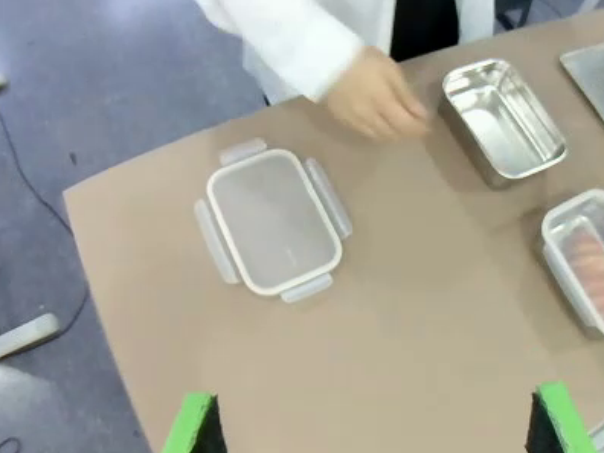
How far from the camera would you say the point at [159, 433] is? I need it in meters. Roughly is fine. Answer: 0.61 m
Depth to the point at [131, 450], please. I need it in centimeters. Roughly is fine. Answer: 138 cm
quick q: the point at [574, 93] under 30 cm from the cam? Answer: no
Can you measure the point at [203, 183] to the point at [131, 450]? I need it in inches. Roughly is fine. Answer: 39 in
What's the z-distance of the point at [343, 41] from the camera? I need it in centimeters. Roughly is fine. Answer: 60 cm
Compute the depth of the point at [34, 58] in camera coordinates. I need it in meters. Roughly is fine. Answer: 1.91 m
